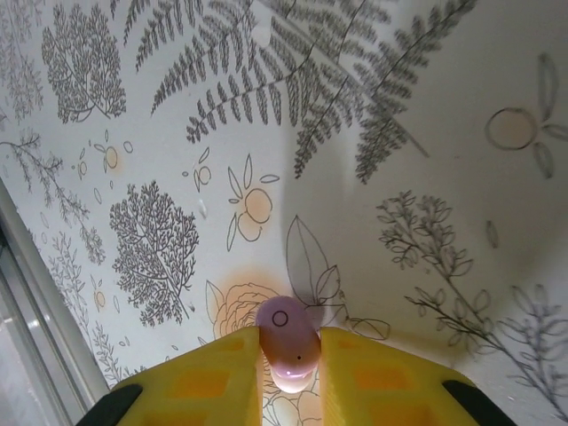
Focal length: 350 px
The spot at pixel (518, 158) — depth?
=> 7 cm or so.
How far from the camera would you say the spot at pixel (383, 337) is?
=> Somewhere near 9 cm.
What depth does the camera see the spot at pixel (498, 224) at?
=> 7 cm from the camera.
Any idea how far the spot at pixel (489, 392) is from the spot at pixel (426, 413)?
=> Close to 3 cm.
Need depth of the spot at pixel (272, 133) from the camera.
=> 10 cm from the camera.
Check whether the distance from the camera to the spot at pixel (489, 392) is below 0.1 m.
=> yes
